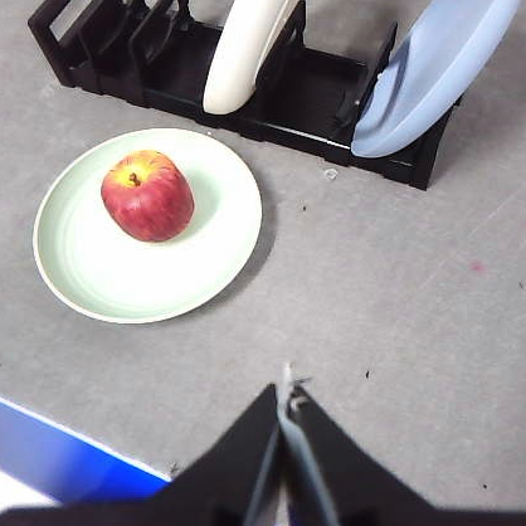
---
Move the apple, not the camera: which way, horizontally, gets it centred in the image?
right

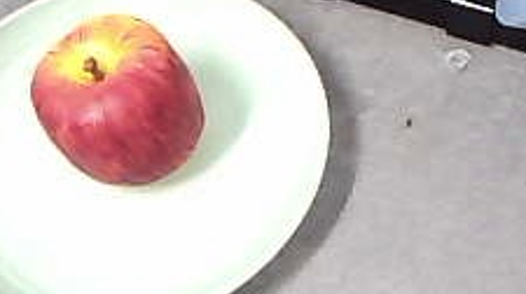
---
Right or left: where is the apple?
left

